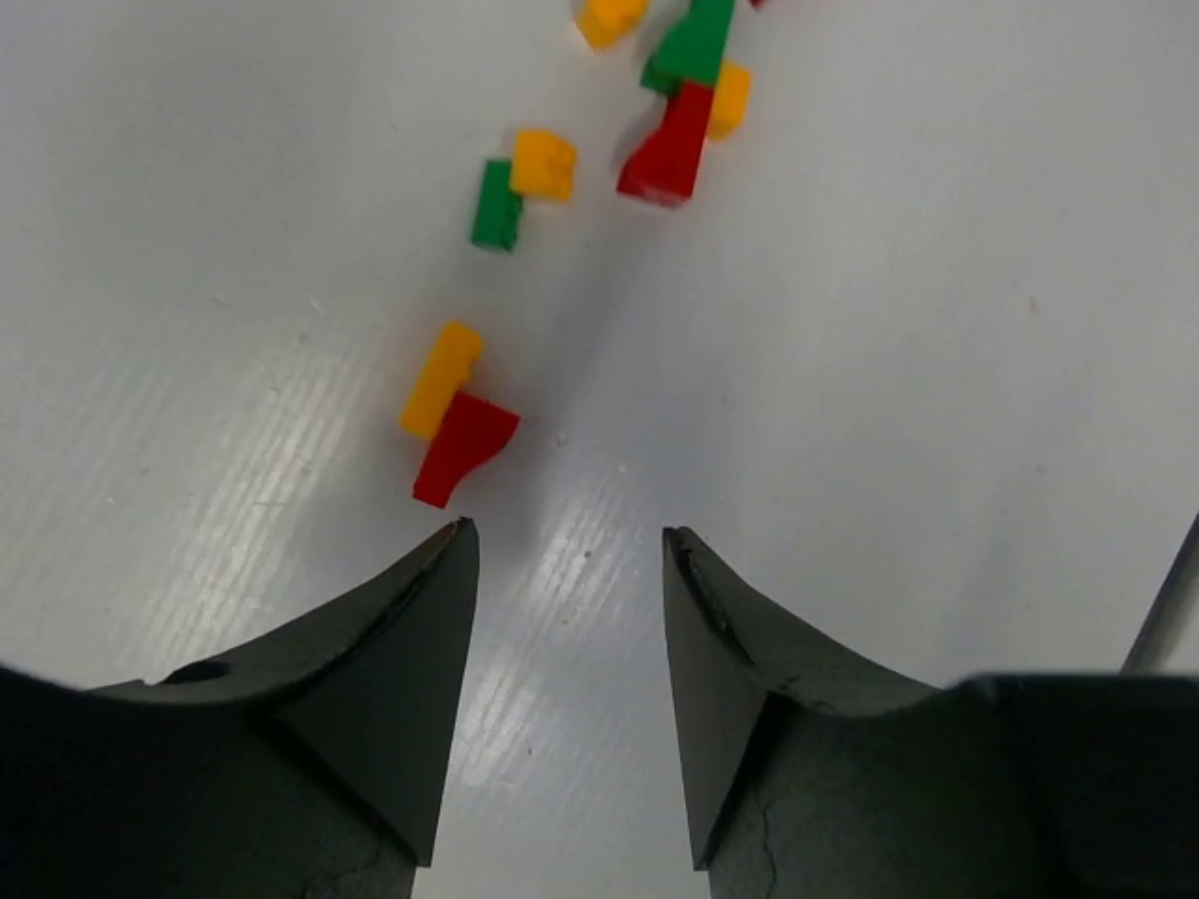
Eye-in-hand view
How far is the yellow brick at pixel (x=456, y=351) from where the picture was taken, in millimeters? 198 millimeters.
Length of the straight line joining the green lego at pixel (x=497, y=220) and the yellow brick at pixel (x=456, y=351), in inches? 1.5 inches.
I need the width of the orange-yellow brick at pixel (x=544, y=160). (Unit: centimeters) 1.7 centimeters.
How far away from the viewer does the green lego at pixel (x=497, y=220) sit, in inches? 7.9 inches.
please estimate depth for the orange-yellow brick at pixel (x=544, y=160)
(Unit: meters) 0.198 meters.
